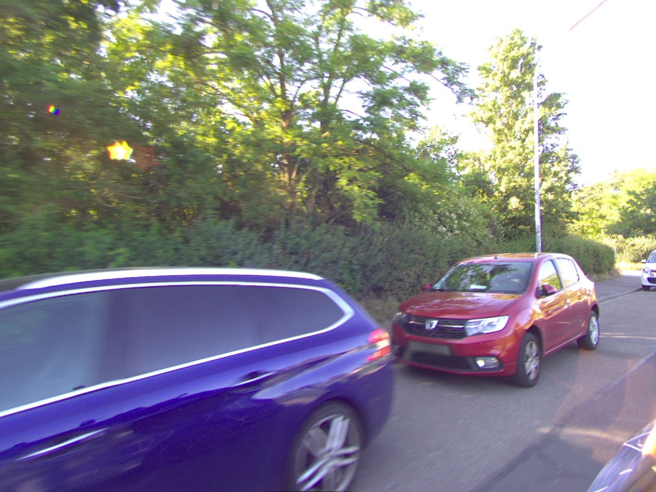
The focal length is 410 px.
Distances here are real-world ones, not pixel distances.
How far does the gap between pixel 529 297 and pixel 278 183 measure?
5.27 m

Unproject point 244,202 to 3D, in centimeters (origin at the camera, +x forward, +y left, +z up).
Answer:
(702, 146, 72)

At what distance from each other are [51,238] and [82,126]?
140 centimetres

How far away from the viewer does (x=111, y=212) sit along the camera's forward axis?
20.3ft

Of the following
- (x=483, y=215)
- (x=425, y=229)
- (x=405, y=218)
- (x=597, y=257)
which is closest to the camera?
(x=425, y=229)

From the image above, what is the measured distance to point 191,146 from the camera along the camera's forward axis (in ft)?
23.4

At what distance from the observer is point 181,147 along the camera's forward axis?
6100mm

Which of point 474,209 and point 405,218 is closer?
point 405,218

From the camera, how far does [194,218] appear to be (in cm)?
658

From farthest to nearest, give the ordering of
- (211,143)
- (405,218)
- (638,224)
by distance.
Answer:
(638,224) > (405,218) > (211,143)

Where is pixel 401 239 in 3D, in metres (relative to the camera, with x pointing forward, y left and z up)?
(9.81, -1.74, 0.16)

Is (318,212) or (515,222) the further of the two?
(515,222)

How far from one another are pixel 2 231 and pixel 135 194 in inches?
86.4

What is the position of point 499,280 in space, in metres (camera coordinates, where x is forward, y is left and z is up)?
(6.58, -2.72, -0.52)

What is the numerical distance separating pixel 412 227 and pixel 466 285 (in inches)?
176

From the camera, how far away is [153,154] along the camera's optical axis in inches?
251

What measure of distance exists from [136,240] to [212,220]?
202 centimetres

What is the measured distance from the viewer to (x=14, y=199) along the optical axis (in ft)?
15.3

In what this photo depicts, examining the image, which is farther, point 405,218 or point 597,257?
point 597,257

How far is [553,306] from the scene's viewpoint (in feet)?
17.3

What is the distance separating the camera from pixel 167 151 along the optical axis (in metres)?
6.25

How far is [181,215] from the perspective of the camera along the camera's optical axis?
7360 millimetres

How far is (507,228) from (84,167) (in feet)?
47.4
